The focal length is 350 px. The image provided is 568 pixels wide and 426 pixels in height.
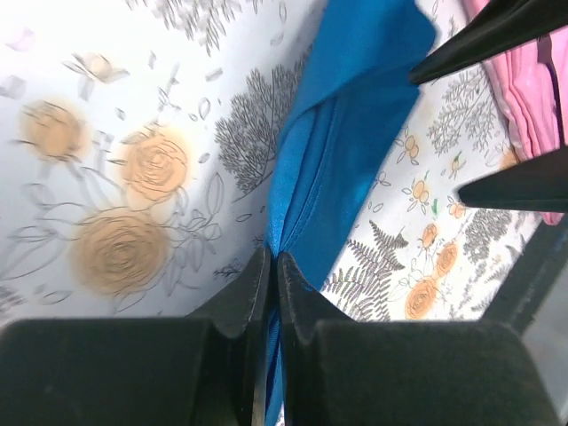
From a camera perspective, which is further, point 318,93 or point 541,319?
point 541,319

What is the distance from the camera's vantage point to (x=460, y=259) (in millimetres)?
306

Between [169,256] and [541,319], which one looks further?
[541,319]

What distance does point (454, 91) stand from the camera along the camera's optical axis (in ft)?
0.795

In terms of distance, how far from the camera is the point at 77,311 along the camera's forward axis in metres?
0.149

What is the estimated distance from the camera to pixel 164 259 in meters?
0.164

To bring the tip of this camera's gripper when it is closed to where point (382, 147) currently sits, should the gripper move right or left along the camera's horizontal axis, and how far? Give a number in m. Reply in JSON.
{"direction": "right", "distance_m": 0.058}

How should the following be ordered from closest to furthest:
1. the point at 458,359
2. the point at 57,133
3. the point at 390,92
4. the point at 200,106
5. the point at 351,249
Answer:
the point at 458,359
the point at 57,133
the point at 200,106
the point at 390,92
the point at 351,249

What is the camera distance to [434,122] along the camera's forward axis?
0.785ft

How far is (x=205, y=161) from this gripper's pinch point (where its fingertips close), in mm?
55

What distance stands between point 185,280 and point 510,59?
0.272m

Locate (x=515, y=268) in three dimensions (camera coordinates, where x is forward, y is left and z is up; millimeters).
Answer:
(373, -258, -57)

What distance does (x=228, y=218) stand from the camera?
0.577 feet

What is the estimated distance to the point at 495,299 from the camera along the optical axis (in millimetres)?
368

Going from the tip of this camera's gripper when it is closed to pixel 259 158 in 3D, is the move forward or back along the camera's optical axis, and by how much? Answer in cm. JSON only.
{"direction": "forward", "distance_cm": 2.7}

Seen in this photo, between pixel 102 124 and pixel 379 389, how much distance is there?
0.141m

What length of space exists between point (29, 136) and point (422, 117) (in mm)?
218

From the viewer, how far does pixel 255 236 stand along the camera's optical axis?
187mm

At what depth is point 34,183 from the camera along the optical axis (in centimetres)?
12.9

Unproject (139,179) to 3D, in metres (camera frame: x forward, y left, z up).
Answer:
(0.149, 0.059, 0.016)

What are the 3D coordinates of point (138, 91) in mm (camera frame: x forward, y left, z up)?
(140, 56, 50)

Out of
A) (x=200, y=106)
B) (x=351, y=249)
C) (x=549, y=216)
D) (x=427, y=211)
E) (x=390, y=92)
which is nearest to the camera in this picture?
(x=200, y=106)

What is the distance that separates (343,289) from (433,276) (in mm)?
102

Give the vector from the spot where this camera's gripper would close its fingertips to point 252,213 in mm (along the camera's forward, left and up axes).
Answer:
(33, 11, 19)

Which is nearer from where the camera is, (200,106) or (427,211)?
(200,106)

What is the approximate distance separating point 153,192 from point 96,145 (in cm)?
2.9
